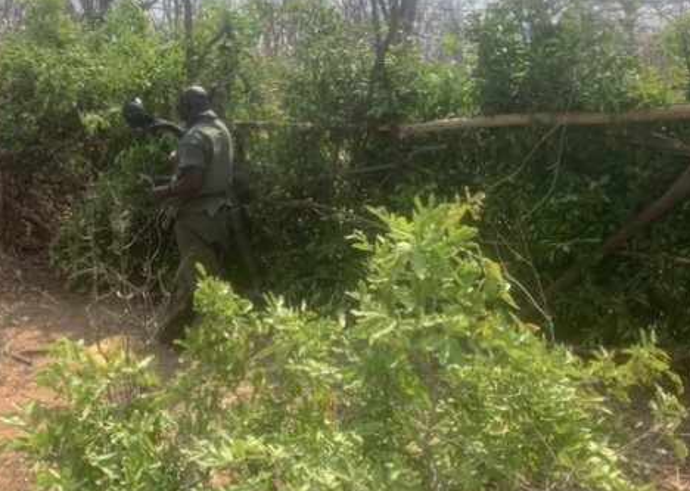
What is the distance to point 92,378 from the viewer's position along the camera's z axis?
330cm

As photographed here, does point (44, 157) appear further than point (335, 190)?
Yes

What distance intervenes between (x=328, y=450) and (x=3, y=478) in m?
2.24

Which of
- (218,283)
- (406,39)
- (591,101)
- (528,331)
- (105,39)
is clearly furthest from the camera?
(105,39)

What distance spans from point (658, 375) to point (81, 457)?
6.64 feet

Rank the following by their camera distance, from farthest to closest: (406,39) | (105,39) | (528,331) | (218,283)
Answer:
(105,39) > (406,39) > (218,283) > (528,331)

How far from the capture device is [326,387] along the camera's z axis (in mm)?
3096

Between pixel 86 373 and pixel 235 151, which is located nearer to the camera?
pixel 86 373

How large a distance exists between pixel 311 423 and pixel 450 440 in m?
0.55

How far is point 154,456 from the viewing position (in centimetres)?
318

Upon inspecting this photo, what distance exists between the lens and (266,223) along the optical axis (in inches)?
276

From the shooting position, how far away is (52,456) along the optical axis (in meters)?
3.23

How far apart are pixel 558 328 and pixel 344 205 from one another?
178 centimetres

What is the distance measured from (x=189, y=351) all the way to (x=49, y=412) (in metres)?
0.52

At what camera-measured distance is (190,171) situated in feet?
20.0

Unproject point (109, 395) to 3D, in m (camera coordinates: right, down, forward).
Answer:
(-0.84, 0.54, 3.43)

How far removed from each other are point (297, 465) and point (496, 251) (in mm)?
3094

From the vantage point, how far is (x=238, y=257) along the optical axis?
282 inches

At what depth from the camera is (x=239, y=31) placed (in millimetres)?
7177

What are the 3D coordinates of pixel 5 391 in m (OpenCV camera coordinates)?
(-2.02, 0.87, 5.65)

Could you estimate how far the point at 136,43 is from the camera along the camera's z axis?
24.6 ft

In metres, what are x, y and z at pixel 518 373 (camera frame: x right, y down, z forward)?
(0.49, 0.36, 2.72)

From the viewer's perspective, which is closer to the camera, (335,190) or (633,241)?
(633,241)
